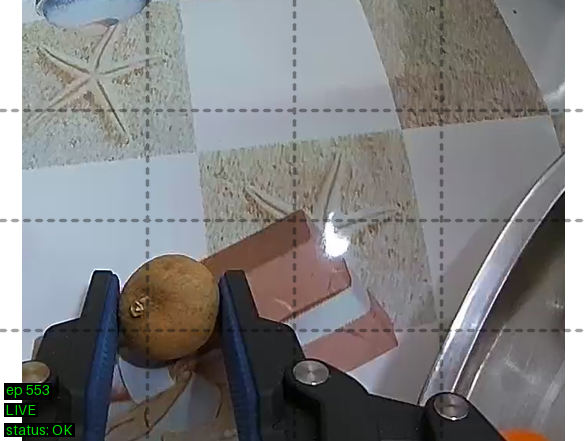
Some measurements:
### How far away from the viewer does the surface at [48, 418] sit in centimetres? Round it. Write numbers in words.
seven centimetres

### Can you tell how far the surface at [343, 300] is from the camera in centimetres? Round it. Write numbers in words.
fourteen centimetres

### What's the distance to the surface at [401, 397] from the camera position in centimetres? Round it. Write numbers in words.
thirteen centimetres

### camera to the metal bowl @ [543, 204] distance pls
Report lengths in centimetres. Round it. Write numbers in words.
twelve centimetres

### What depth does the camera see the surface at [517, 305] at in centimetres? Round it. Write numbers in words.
thirteen centimetres

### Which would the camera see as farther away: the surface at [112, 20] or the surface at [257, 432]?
the surface at [112, 20]

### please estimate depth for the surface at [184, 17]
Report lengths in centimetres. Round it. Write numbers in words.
fifteen centimetres

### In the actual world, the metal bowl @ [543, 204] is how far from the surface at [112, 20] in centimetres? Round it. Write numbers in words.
fifteen centimetres

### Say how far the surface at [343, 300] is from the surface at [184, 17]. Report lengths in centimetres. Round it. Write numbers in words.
eleven centimetres

